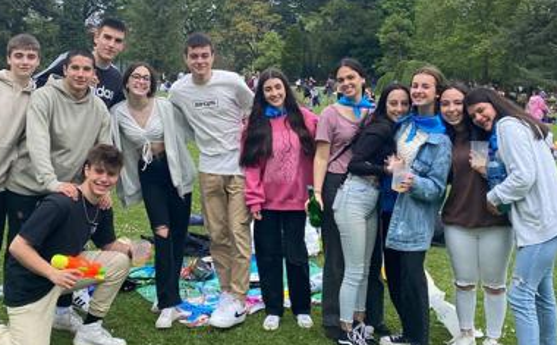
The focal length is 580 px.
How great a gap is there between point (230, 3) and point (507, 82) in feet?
104

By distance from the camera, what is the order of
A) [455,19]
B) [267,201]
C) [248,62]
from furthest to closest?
[248,62], [455,19], [267,201]

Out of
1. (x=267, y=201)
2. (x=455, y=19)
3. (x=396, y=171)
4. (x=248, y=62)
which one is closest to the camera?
(x=396, y=171)

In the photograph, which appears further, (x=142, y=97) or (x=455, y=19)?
(x=455, y=19)

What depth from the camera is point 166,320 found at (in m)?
4.96

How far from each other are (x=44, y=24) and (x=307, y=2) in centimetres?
3956

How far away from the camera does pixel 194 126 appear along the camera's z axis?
201 inches

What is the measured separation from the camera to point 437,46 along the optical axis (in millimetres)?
49723

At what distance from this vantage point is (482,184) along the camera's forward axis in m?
4.22

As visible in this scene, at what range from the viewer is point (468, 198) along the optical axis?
168 inches

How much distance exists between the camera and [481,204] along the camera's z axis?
422cm

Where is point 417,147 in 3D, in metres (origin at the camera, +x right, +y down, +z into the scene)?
(0.98, -0.18, 4.22)

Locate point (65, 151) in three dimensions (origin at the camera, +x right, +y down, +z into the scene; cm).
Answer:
(-163, -16, 437)

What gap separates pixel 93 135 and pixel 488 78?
48.7 metres

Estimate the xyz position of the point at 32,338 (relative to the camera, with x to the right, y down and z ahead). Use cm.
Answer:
(-172, 116, 405)

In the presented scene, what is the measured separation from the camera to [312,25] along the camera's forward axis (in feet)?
233

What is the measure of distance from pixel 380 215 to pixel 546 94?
43608 mm

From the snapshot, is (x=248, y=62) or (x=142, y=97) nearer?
(x=142, y=97)

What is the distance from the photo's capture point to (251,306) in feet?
18.1

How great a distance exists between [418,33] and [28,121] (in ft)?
180

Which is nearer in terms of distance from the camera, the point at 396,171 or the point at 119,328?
the point at 396,171

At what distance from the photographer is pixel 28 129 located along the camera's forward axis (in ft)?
13.7

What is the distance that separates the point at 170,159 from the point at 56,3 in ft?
181
